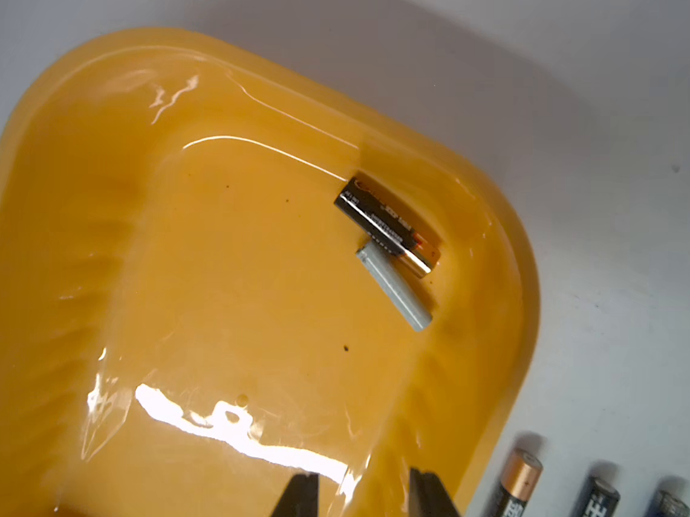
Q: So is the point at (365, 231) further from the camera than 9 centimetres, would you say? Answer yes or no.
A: Yes.
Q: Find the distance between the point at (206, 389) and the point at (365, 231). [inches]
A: Best guess: 3.9 inches.
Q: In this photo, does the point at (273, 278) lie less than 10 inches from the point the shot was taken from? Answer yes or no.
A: Yes.
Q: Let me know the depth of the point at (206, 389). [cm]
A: Its depth is about 18.8 centimetres.
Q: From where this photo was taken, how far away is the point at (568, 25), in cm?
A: 17.0 centimetres or so.
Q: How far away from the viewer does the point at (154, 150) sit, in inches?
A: About 6.6 inches from the camera.
